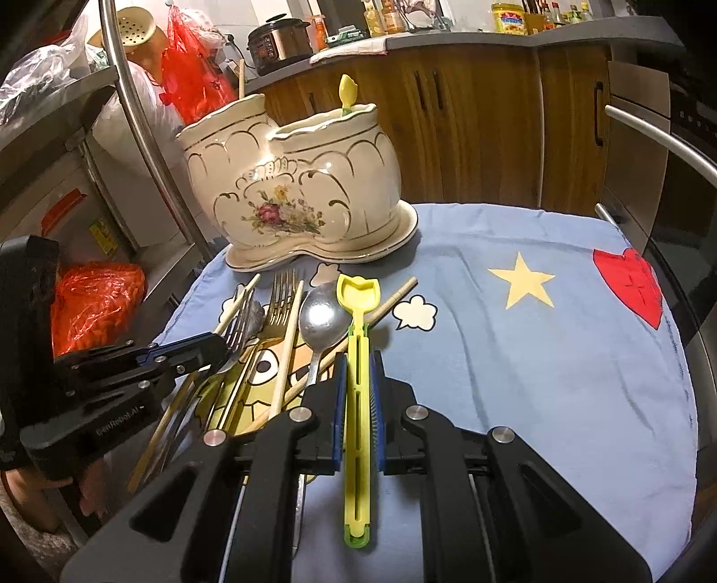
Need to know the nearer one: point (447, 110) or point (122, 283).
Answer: point (122, 283)
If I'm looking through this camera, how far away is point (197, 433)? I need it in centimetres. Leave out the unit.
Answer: 14.5
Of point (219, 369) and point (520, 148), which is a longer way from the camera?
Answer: point (520, 148)
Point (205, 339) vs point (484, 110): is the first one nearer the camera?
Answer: yep
